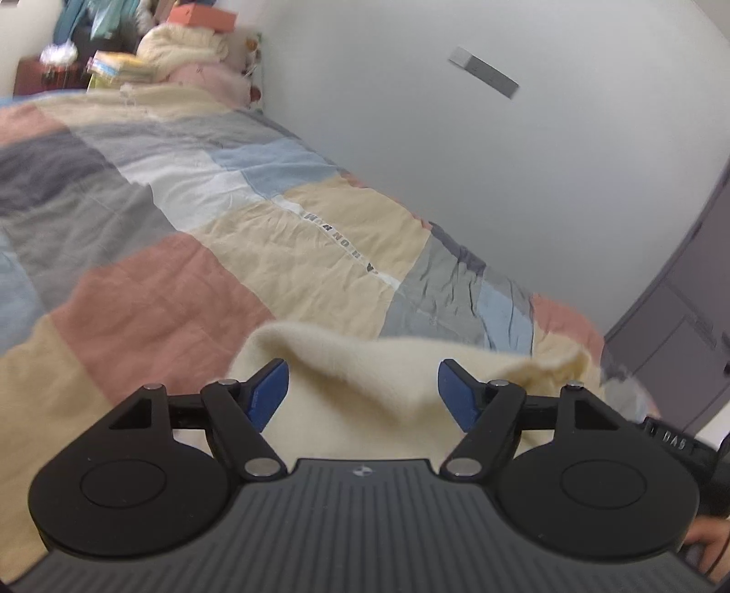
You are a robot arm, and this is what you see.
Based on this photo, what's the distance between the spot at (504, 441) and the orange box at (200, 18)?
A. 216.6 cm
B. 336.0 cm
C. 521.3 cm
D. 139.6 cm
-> A. 216.6 cm
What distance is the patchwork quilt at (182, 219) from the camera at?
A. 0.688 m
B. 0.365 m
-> B. 0.365 m
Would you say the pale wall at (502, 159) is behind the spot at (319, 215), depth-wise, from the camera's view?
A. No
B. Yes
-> B. Yes
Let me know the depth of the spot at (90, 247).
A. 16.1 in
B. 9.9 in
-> B. 9.9 in
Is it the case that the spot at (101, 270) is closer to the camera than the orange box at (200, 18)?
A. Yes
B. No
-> A. Yes
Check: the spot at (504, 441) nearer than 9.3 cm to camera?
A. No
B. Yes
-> B. Yes
